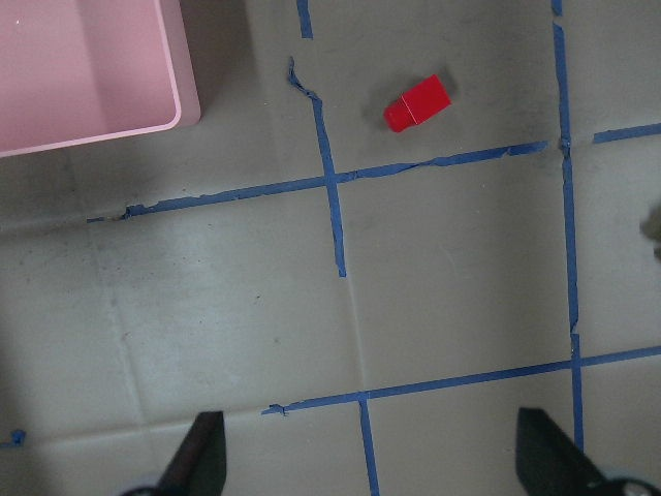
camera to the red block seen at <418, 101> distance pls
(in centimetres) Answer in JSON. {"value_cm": 43.7}
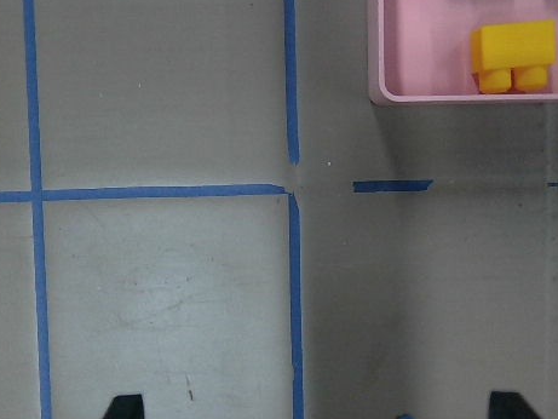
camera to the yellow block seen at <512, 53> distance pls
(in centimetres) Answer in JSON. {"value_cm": 47.8}
